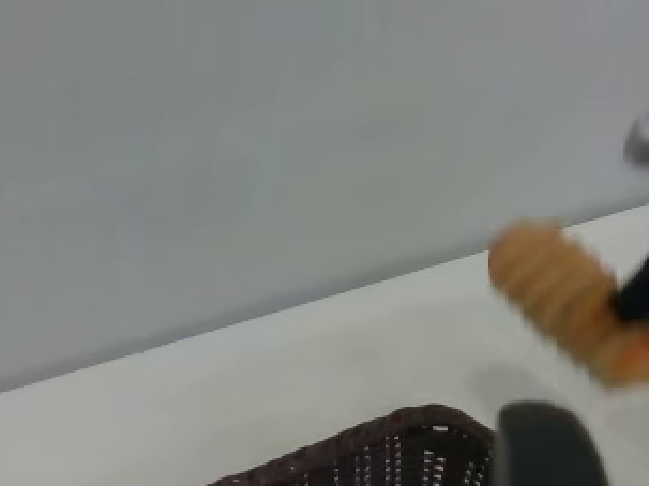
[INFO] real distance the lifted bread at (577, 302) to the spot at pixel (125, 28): 33.6 centimeters
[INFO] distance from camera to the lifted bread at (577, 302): 78.6 centimeters
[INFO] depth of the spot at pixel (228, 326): 104.0 centimeters
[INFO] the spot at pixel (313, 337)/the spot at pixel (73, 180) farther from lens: the spot at pixel (313, 337)
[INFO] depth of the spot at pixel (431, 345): 102.8 centimeters
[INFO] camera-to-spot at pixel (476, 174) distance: 110.0 centimeters
